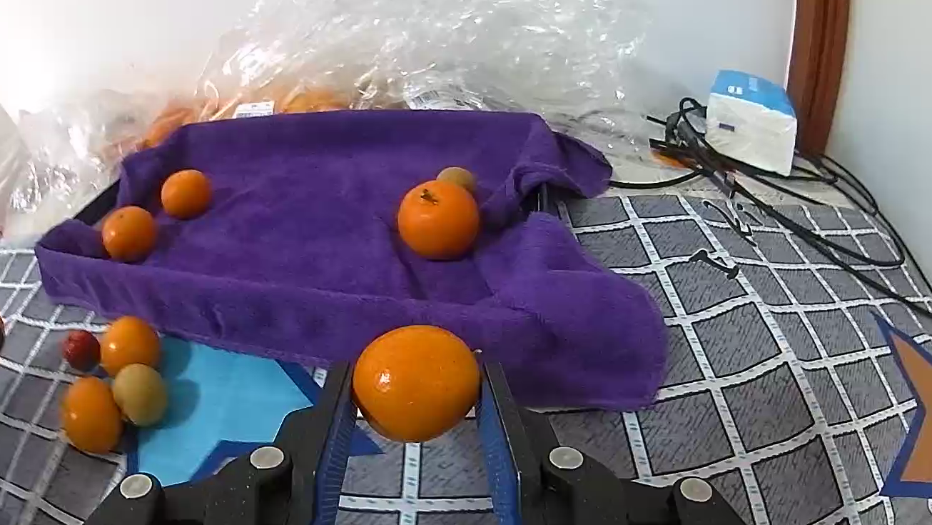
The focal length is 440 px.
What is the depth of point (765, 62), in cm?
36.6
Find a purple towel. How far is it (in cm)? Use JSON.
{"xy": [298, 268], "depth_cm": 23.5}
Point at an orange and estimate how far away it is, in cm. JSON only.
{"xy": [417, 377], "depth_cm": 10.1}
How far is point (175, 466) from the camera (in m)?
0.15
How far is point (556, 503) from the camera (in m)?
0.07
